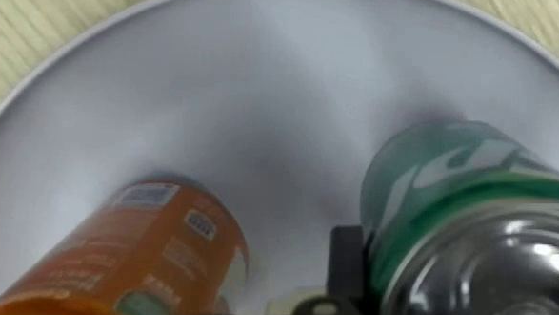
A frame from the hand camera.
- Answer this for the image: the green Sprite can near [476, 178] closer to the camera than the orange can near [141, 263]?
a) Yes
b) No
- a
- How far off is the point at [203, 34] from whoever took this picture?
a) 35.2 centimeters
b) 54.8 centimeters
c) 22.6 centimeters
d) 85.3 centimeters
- c
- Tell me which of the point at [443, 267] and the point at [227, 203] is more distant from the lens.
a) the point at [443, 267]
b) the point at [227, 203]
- b
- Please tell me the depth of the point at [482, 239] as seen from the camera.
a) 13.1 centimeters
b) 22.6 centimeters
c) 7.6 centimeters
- a
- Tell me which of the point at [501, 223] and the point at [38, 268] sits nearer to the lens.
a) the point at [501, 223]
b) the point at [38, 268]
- a
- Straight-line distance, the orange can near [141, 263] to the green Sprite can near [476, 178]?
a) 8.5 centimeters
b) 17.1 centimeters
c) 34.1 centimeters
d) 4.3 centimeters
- a
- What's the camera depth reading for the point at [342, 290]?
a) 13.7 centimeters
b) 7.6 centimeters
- a
